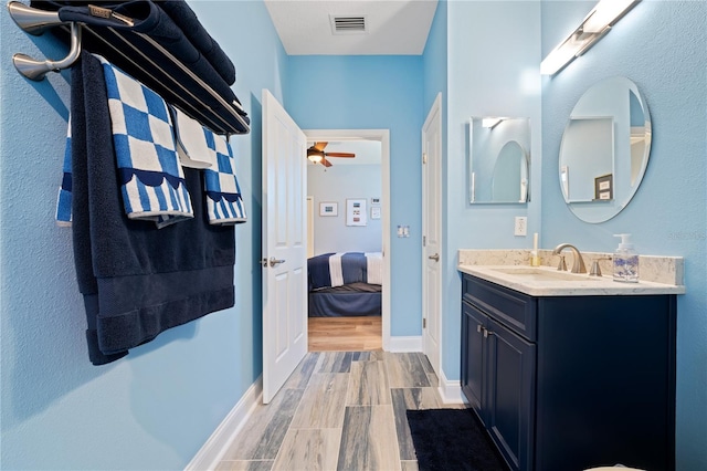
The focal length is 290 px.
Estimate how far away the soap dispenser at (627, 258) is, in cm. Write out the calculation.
Edge pixels: (625, 233), (625, 282)
True span ≈ 20.7 cm
Span in pixels = 282 − 233 = 49 px
Distance = focal length × true span / span in pixels = 290 × 20.7 / 49 = 122.5 cm
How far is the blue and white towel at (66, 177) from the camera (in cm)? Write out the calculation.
Edge pixels: (69, 113), (65, 226)
True span ≈ 27.0 cm
Span in pixels = √((69 − 65)² + (226 − 113)²) = 113 px
Distance = focal length × true span / span in pixels = 290 × 27.0 / 113 = 69.3 cm
